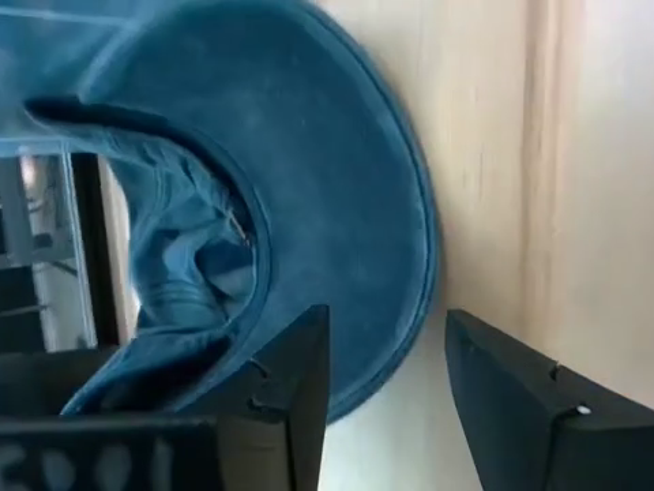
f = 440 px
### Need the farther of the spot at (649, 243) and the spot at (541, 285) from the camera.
The spot at (541, 285).

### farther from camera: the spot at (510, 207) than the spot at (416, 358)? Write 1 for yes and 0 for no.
0

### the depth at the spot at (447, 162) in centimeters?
15.4 cm.

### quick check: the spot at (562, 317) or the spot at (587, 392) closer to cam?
The spot at (587, 392).

